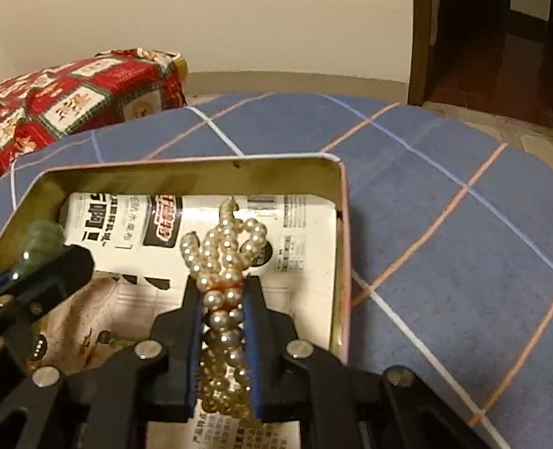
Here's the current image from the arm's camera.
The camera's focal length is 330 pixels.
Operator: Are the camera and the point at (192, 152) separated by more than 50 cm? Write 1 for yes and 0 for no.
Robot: 0
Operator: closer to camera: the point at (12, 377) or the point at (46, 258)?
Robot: the point at (12, 377)
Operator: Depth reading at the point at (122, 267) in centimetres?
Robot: about 18.7 cm
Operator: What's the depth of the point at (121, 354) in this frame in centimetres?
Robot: about 7.1 cm
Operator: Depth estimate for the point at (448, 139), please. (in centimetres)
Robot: about 21.1 cm
